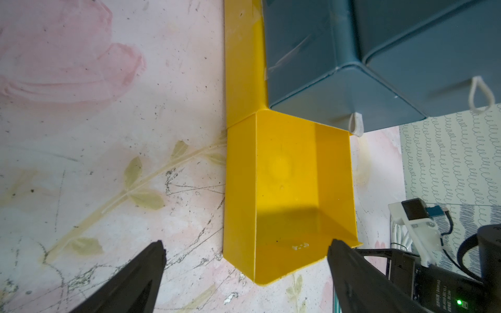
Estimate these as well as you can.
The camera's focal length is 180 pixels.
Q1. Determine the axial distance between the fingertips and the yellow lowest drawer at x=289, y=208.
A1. 5.3in

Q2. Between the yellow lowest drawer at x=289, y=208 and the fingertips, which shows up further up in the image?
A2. the yellow lowest drawer at x=289, y=208

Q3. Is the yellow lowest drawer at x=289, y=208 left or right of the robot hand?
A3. right

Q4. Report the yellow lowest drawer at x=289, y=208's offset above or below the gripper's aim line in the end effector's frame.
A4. down 3.8in

